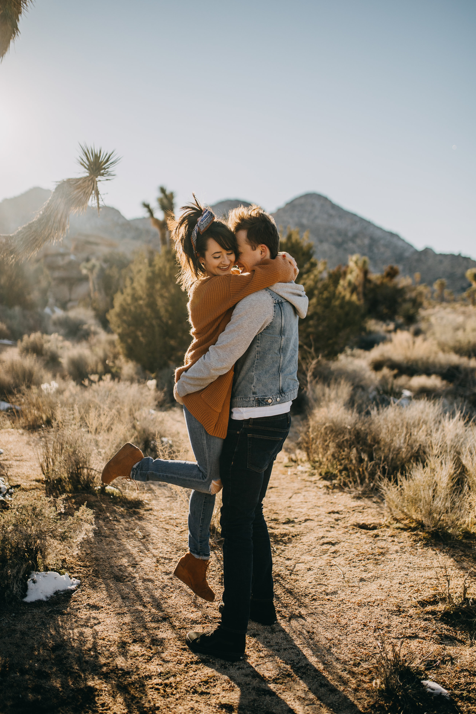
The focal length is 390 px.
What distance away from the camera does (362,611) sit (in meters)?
2.36

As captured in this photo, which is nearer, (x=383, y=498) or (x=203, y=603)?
(x=203, y=603)

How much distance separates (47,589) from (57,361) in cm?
873

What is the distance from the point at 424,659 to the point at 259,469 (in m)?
1.24

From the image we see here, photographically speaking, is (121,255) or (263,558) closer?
(263,558)

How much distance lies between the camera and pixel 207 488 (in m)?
1.98

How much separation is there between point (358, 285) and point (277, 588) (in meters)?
20.6

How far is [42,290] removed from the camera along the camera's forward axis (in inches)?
773

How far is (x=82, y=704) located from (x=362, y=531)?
2.48 meters

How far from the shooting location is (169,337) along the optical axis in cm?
939

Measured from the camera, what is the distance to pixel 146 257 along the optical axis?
11281 mm

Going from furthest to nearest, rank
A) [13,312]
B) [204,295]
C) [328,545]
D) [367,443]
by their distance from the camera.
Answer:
[13,312] > [367,443] > [328,545] > [204,295]

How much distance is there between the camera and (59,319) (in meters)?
16.5

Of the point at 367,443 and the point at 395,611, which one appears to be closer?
the point at 395,611

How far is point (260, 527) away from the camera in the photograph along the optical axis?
2156 mm

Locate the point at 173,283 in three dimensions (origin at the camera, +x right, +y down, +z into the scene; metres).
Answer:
(-1.53, -1.73, 9.20)

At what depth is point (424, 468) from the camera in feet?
13.2

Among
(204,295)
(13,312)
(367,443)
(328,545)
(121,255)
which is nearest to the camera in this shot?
(204,295)

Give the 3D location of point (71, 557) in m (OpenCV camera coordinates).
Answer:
(-1.12, 1.35, 2.61)

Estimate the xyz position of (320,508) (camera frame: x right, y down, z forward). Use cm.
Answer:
(82, 151, 388)

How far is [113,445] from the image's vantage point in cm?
435

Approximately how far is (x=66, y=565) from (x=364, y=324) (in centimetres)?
1557

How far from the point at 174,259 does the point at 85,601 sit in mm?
8261
